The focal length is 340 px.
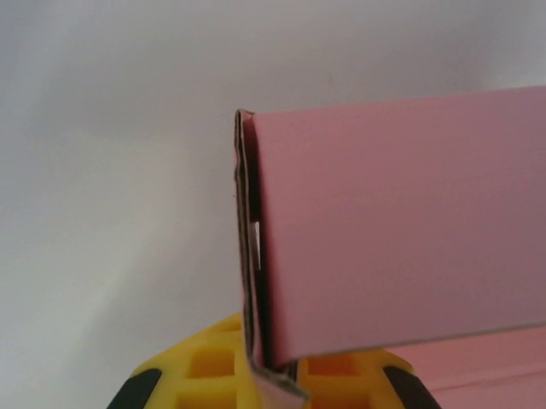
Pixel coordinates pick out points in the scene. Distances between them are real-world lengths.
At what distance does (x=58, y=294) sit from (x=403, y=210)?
198mm

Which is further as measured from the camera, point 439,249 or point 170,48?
point 170,48

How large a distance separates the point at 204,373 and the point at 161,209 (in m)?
0.111

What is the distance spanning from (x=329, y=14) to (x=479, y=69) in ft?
0.225

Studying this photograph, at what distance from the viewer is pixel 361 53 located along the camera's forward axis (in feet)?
0.464

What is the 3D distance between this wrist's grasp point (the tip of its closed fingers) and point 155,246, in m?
0.103

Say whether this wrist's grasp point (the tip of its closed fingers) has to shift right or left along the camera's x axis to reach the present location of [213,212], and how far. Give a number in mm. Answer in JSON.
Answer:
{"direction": "left", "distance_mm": 30}

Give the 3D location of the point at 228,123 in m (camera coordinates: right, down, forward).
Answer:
(-0.019, -0.037, 0.153)

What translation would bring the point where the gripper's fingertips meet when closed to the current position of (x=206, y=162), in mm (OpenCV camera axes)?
(-32, -55, 66)

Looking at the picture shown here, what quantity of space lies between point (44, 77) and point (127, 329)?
138 millimetres

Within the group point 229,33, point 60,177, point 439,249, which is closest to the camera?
point 439,249

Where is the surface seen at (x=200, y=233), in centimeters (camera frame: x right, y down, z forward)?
(-3.6, 1.5, 17.1)

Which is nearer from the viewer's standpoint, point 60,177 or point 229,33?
point 229,33

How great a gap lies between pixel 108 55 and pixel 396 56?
125 millimetres

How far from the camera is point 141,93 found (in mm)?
150

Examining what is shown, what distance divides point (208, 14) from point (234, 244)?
10.6cm

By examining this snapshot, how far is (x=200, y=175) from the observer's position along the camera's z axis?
161mm

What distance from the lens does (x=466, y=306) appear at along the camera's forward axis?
54mm

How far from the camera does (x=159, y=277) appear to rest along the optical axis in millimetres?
181

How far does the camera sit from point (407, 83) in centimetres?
14.5

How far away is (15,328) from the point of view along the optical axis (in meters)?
0.195

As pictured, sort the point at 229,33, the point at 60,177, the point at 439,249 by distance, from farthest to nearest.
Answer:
the point at 60,177 > the point at 229,33 > the point at 439,249

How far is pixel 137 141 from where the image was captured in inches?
6.19

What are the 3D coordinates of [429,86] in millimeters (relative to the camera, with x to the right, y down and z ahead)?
(70, -52, 145)

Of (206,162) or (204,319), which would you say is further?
(204,319)

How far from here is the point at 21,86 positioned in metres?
0.151

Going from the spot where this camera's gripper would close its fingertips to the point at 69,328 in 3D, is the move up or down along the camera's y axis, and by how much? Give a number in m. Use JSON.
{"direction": "down", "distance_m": 0.038}
